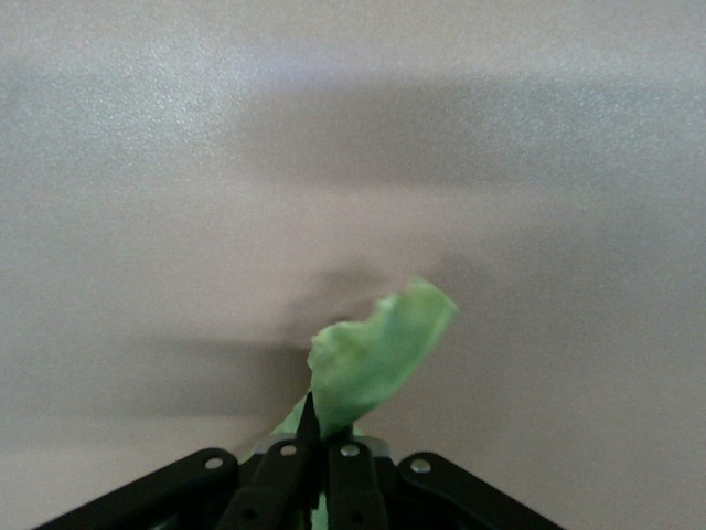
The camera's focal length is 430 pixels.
1. Find the distance between pixel 597,130 and the camera. Give it in cm.
14.4
2. How far do you reckon pixel 218,262 is from the leaf near 376,359? Give it in cm.
6.5
3. How much is the distance from pixel 543,197 to pixel 597,130? Give it in cm.
2.7
4. How far apart are pixel 570,155 and pixel 442,271 in real space, point to point? Give it in cm.
5.9
5. The leaf near 376,359 is how far from the camera? Give it in cm.
13.8
6. Give me the depth of pixel 121,136. Give it in cm.
13.6
7. Give the 3D distance separating pixel 121,136 and pixel 624,202. Give it in cm.
17.4
8. Compute the depth of pixel 543,197 in camera coordinates. Give it in cm.
15.0
